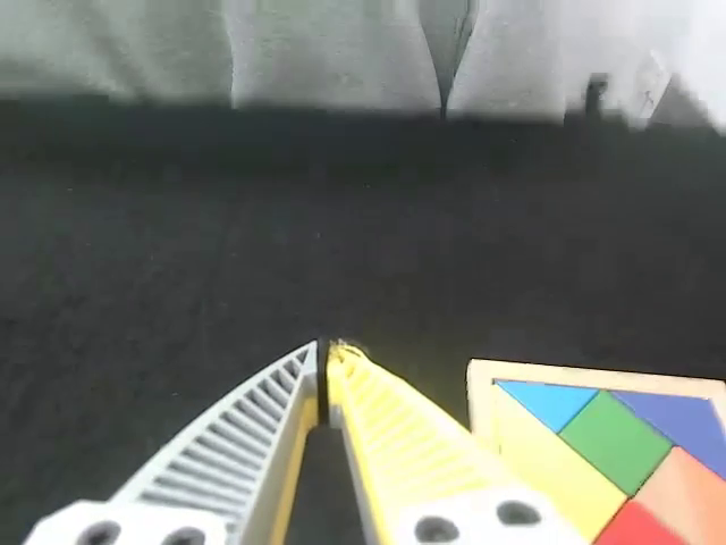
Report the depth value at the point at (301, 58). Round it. 43 cm
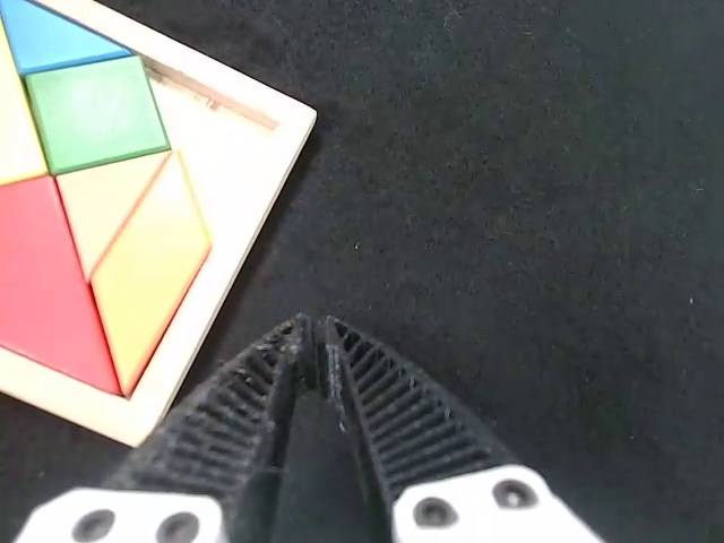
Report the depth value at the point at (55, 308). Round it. 15 cm
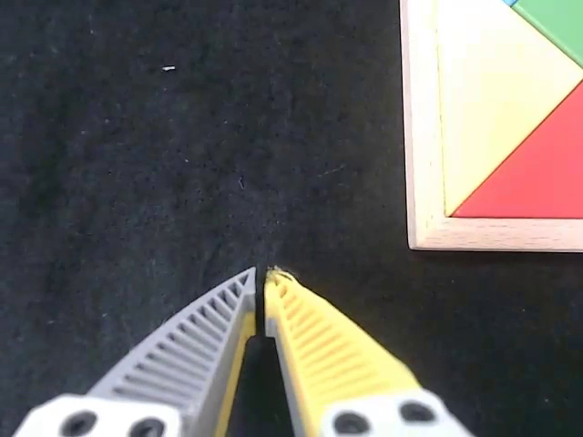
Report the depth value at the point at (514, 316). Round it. 14 cm
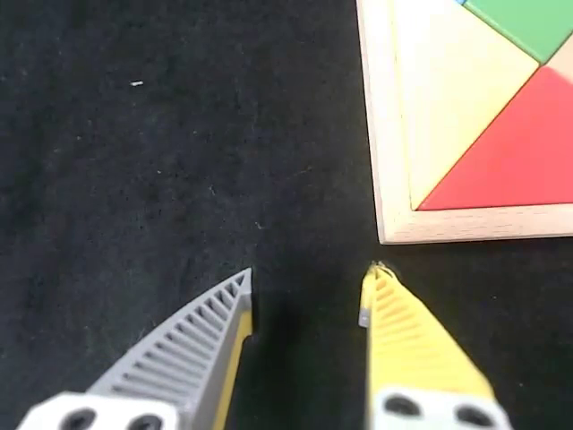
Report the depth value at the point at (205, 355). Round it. 9 cm
